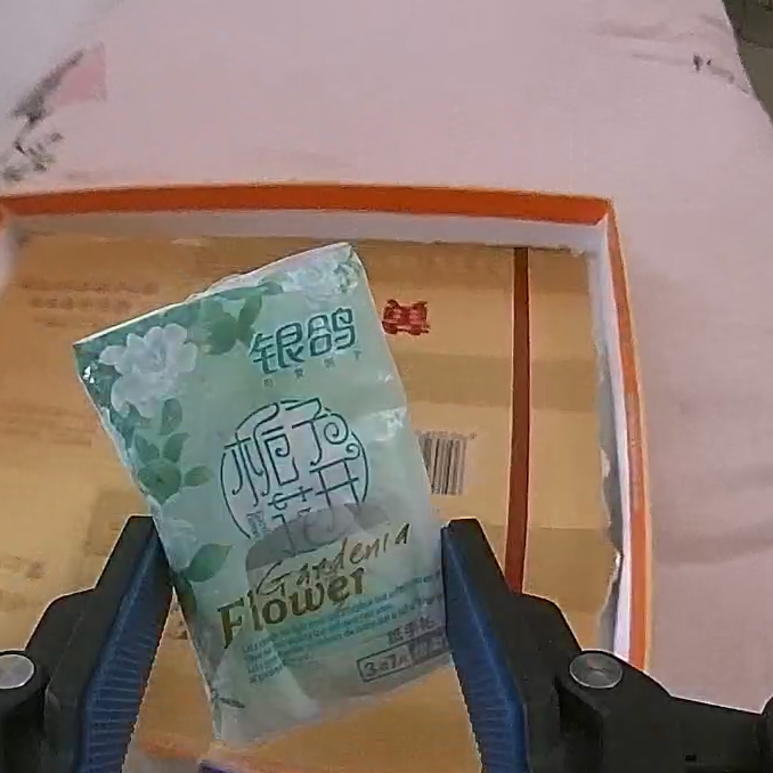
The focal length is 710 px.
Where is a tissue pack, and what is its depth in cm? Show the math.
Location: (290, 472)
Edge pixels: (162, 542), (417, 444)
Apparent size = sqrt((417 - 162)^2 + (542 - 444)^2) = 273 px
Physical size ≈ 4.5 cm
Depth = focal length * physical size / apparent size = 710 * 4.5 / 273 = 11.7 cm
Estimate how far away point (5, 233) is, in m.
0.340
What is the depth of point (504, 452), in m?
0.240
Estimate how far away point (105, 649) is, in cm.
8.0
